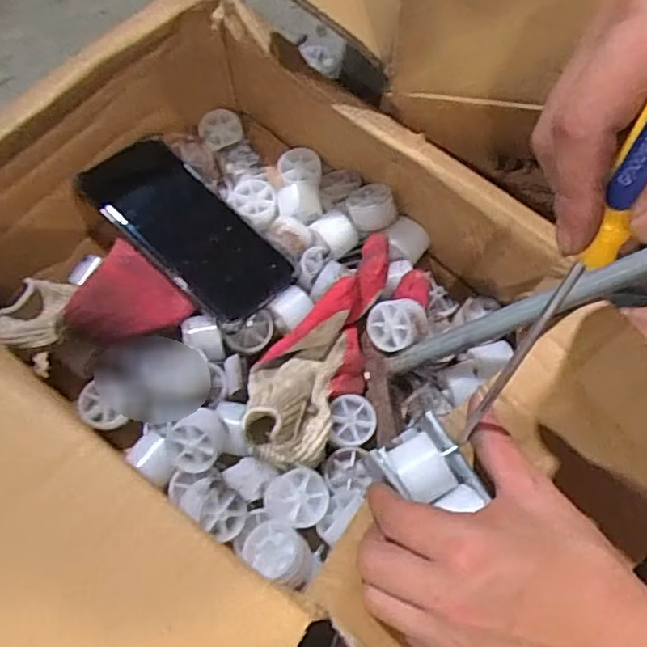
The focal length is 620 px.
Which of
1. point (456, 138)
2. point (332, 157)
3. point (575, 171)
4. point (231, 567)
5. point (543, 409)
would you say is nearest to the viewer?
point (575, 171)

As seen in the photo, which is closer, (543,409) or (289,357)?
(543,409)

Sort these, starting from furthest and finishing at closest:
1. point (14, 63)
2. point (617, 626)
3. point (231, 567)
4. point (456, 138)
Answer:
point (14, 63) > point (456, 138) > point (231, 567) > point (617, 626)

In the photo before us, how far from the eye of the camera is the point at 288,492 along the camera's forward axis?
14.94 inches

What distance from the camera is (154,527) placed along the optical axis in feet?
0.962

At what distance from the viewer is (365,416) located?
42.6 centimetres

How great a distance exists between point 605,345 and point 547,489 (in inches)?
3.79

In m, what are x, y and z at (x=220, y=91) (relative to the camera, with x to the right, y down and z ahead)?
(-0.085, -0.192, 0.511)

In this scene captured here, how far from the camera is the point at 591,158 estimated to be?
19.7 cm

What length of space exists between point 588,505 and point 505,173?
9.05 inches

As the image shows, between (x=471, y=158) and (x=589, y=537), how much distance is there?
10.50 inches

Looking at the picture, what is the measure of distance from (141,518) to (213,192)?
27.1cm

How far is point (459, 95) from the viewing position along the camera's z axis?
1.267ft

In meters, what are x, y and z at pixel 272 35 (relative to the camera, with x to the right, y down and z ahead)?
(-0.035, -0.201, 0.431)

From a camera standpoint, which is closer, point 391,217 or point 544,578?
point 544,578

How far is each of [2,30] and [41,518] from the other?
1.775 ft

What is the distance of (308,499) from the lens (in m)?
0.378

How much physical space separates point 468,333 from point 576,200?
19.4 centimetres

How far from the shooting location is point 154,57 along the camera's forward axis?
0.440m

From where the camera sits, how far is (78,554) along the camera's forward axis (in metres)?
0.292

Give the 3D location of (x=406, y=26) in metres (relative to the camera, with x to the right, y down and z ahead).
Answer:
(0.049, -0.176, 0.365)

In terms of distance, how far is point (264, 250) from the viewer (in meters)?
0.462

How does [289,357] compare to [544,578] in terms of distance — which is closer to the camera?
[544,578]
